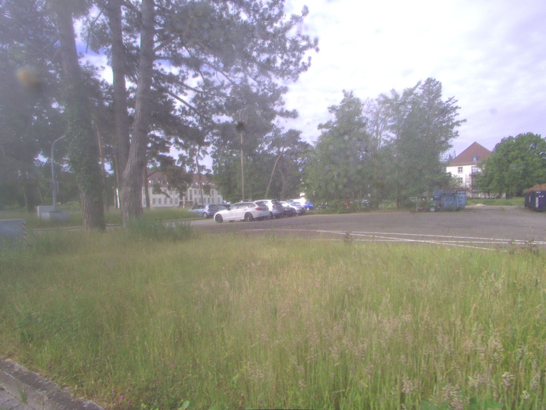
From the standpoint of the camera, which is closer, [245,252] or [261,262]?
[261,262]

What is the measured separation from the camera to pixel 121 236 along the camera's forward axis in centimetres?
930

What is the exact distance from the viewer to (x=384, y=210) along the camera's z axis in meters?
28.4

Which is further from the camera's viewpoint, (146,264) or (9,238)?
(9,238)

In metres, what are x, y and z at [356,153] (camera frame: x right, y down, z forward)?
(7.42, -4.37, 29.81)

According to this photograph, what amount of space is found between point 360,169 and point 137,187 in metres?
21.2

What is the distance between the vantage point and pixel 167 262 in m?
6.31

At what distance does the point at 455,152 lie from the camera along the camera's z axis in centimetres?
2784

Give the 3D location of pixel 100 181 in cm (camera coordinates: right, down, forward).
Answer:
(-630, -81, 1236)

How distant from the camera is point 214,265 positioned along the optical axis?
6093 mm

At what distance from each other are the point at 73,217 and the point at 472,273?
103ft

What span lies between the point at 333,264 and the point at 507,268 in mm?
2508

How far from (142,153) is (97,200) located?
2.27 m

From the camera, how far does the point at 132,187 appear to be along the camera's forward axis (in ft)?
40.5

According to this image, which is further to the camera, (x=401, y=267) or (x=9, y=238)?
(x=9, y=238)

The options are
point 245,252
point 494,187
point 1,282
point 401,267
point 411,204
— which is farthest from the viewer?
point 494,187

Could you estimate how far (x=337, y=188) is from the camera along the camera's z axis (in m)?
32.2

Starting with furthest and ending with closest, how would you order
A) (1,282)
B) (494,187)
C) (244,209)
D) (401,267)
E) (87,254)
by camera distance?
(494,187) → (244,209) → (87,254) → (1,282) → (401,267)

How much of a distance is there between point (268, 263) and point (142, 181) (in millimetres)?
8541

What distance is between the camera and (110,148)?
65.0m

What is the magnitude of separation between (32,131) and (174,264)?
36001 millimetres

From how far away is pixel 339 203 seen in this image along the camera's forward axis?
30.2m

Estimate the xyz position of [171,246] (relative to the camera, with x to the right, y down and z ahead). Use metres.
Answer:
(-2.43, 0.96, 8.02)
